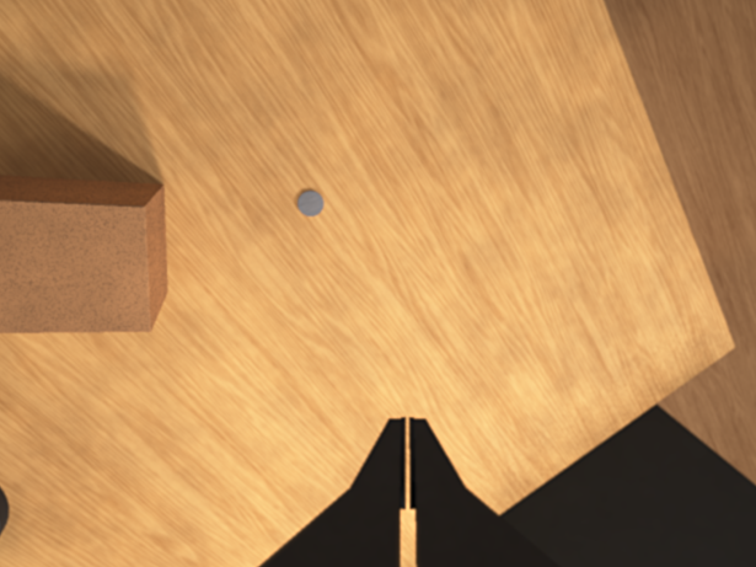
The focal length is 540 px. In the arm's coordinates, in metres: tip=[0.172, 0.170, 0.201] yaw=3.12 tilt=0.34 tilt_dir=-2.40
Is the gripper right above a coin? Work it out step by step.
Coin: at (310, 203)
Going straight down, the gripper lands at: (311, 204)
Gap right in the picture: about -0.001 m
Gap up in the picture: about 0.001 m
Picture right, in the arm's axes = (cos(yaw), sin(yaw)) = (cos(3.12), sin(3.12)) = (-1.000, 0.022)
Picture up, in the arm's axes = (-sin(yaw), cos(yaw)) = (-0.022, -1.000)
Move = gap right * picture right + gap up * picture up = -0.001 * (-1.000, 0.022) + 0.001 * (-0.022, -1.000) = (0.001, -0.001) m
New position = tip + move = (0.172, 0.170) + (0.001, -0.001) = (0.173, 0.169) m
Distance to move = sqrt(0.001^2 + (-0.001)^2) = 0.001 m
Lined up (within 0.02 m)? 0.001 < 0.02, so yes
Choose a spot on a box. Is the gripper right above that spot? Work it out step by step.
Box: at (60, 255)
Going straight down, the gripper lands at: (311, 204)
Gap right in the picture: about -0.145 m
Gap up in the picture: about -0.004 m
Picture right, in the arm's axes = (cos(yaw), sin(yaw)) = (cos(3.12), sin(3.12)) = (-1.000, 0.022)
Picture up, in the arm's axes = (-sin(yaw), cos(yaw)) = (-0.022, -1.000)
Move = gap right * picture right + gap up * picture up = -0.145 * (-1.000, 0.022) + (-0.004) * (-0.022, -1.000) = (0.145, 0.001) m
New position = tip + move = (0.172, 0.170) + (0.145, 0.001) = (0.317, 0.171) m
Distance to move = sqrt(0.145^2 + 0.001^2) = 0.145 m
Lined up (within 0.02 m)? 0.145 >= 0.02, so no
